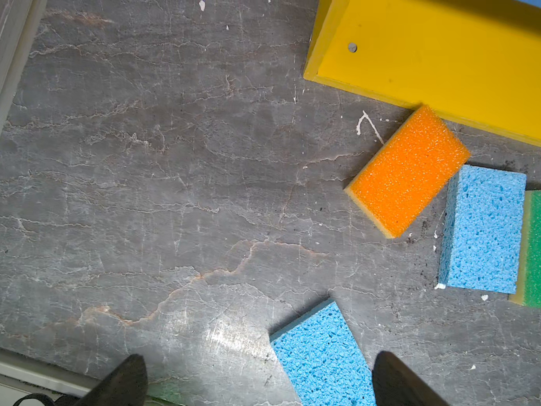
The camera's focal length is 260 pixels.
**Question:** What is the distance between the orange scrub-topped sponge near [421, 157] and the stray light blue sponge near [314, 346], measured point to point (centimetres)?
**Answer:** 21 cm

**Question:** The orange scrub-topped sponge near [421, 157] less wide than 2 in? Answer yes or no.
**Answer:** No

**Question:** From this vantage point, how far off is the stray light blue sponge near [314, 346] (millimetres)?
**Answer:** 260 mm

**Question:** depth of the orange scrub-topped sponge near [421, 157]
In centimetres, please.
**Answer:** 27 cm

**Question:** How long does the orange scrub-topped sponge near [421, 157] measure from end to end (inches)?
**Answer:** 5 in

